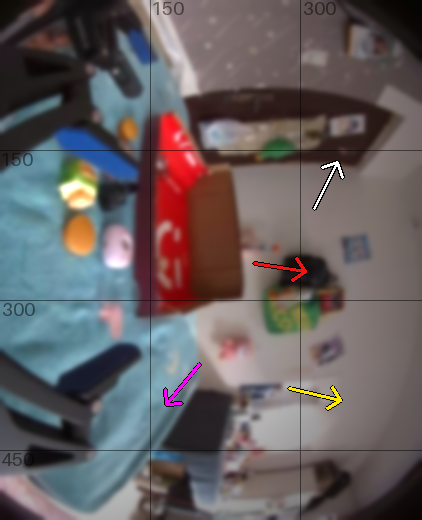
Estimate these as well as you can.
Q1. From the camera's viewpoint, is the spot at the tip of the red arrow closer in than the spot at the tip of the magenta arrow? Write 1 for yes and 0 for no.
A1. 0

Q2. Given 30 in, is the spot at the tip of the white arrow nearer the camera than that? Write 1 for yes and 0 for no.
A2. 0

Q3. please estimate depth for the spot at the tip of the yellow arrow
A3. ~42.3 in.

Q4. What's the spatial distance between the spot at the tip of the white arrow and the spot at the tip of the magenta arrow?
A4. ~75.2 in.

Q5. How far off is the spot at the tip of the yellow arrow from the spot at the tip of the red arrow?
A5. ~51.6 in.

